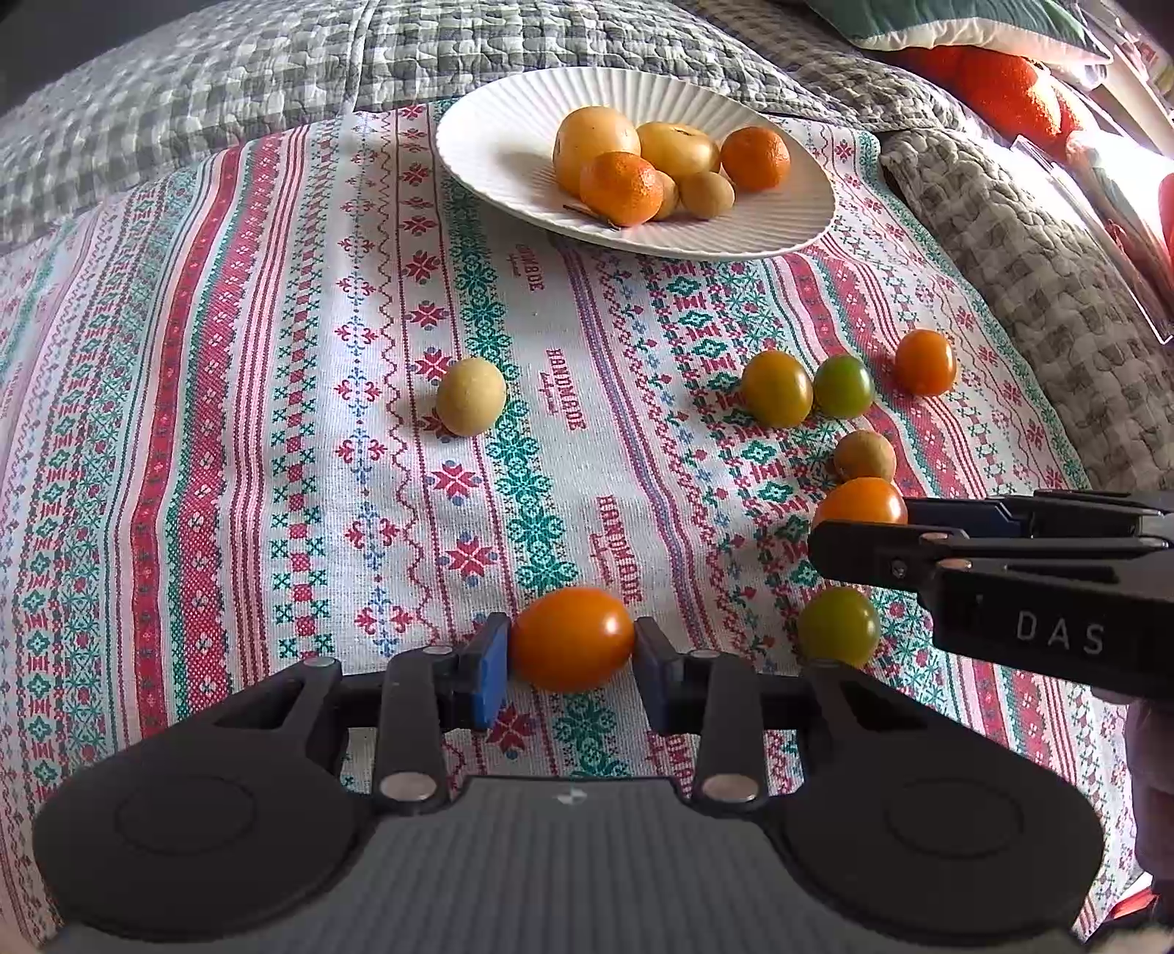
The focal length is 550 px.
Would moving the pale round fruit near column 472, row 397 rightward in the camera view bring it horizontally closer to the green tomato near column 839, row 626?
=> yes
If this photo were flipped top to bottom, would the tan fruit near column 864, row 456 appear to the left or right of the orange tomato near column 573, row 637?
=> right
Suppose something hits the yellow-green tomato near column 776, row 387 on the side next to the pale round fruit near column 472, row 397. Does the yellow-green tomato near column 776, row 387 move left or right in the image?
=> right
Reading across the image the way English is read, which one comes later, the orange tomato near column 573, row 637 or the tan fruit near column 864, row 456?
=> the tan fruit
